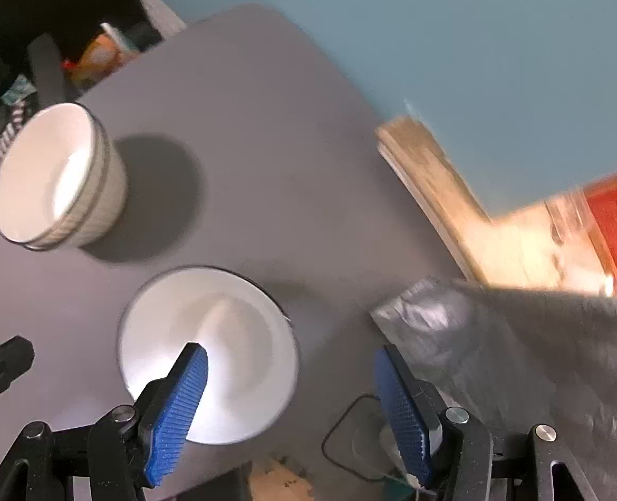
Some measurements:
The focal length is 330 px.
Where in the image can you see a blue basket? not found
